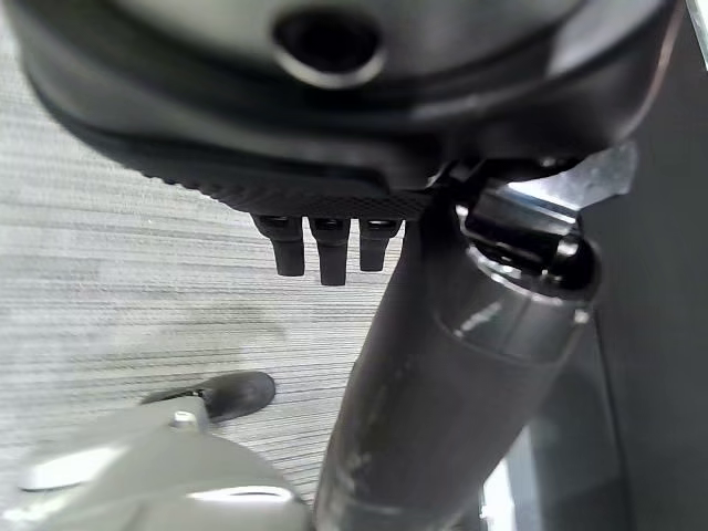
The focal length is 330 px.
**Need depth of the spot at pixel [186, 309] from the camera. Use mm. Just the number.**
563

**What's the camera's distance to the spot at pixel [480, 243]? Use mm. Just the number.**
66

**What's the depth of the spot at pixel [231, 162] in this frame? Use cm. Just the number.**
6.0

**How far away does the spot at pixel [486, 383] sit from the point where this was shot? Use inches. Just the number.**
2.7

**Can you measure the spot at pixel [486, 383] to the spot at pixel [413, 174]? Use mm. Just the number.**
44

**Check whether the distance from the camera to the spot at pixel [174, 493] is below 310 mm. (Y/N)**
Y

